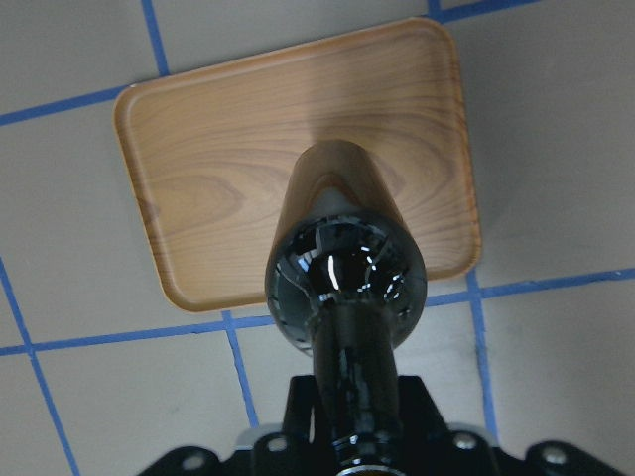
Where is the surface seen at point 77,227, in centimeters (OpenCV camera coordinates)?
(-24.8, -1.0, 46.6)

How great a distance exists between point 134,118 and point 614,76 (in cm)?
41.4

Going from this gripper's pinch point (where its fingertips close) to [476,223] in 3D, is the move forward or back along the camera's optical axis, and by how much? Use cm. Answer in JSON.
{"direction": "forward", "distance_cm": 24.3}

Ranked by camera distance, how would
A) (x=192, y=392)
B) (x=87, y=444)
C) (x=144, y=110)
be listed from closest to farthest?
(x=144, y=110) → (x=192, y=392) → (x=87, y=444)

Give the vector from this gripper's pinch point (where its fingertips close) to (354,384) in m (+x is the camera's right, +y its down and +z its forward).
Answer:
(-0.002, -0.016, -0.028)

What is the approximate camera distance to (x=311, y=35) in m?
0.390

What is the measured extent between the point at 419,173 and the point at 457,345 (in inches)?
6.73

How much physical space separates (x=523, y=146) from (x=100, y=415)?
52.4cm

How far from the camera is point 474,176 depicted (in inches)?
15.72

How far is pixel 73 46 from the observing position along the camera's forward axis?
1.382ft

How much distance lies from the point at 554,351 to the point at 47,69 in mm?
544

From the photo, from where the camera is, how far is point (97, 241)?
46.7 centimetres

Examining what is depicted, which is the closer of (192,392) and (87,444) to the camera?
(192,392)

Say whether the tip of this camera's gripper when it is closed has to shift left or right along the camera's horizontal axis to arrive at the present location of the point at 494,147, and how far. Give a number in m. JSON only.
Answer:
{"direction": "right", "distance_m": 0.136}

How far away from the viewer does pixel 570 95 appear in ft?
1.228

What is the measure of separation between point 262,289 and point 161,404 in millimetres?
186

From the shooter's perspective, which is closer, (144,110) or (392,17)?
(392,17)

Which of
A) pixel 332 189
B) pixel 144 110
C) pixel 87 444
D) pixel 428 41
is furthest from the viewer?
pixel 87 444

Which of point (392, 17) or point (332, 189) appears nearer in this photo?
point (332, 189)

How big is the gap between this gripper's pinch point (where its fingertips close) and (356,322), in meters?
0.029

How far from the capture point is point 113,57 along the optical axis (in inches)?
16.48

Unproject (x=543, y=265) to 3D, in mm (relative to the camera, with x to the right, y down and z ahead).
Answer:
(198, 25, 411)

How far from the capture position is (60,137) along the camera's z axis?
0.445m

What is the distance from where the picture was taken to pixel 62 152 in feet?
1.470

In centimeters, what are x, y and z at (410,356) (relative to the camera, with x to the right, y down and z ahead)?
(8.7, 11.7, 45.0)

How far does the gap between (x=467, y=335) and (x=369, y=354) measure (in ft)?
1.056

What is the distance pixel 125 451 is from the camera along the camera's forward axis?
52.9 cm
